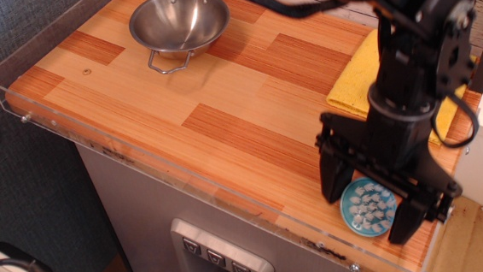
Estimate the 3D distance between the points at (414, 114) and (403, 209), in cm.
7.1
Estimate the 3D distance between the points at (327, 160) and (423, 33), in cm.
13.7
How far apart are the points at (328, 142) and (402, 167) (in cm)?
5.6
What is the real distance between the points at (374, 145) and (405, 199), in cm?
4.0
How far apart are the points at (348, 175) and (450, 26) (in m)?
0.165
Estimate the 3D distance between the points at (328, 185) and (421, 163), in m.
0.072
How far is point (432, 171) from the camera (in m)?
0.324
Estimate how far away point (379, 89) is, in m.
0.306
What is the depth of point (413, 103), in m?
0.291
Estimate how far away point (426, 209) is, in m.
0.320
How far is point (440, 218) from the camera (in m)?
0.325
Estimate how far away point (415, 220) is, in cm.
32.7
